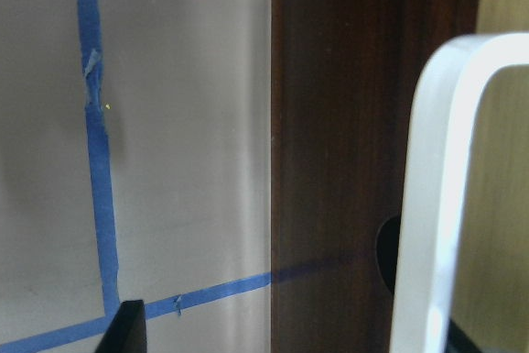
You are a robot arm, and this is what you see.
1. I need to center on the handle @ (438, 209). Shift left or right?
right
